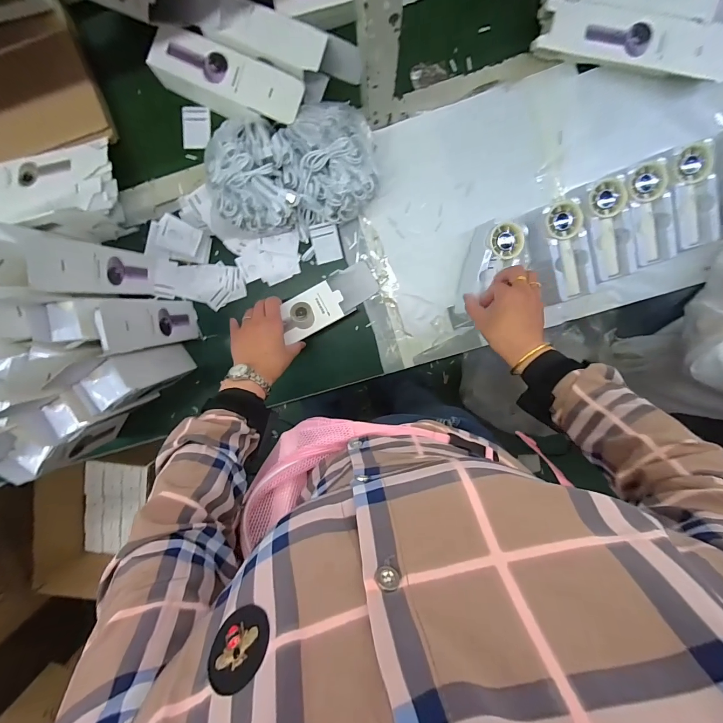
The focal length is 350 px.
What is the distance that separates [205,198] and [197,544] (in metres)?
0.545

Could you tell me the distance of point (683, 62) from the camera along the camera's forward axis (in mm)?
526

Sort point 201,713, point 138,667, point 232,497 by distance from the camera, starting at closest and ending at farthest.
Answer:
point 201,713 → point 138,667 → point 232,497

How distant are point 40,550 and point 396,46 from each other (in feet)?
4.959

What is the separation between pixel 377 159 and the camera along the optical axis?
584 millimetres

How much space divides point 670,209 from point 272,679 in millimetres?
765

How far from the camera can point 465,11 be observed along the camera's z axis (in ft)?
1.858

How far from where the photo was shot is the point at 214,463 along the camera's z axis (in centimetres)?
37.6

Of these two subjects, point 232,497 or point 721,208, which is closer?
point 232,497

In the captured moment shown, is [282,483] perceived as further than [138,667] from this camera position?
Yes

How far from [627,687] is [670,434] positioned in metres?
0.285

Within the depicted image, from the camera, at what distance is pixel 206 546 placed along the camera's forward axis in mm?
330

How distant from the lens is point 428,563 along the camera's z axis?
0.605ft

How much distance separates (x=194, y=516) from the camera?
33.9 centimetres

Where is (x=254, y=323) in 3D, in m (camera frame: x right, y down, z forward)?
(-0.164, -0.058, 0.533)

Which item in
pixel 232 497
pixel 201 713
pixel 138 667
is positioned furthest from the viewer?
pixel 232 497

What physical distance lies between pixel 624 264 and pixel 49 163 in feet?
3.200

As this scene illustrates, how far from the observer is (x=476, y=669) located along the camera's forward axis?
143mm

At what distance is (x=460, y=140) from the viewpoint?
0.588 meters

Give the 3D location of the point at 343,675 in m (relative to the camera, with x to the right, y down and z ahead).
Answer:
(-0.008, 0.140, 0.156)

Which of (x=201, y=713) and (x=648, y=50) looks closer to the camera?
(x=201, y=713)

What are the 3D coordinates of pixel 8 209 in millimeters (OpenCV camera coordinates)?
(-578, -249, 567)

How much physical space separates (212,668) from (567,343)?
1033mm
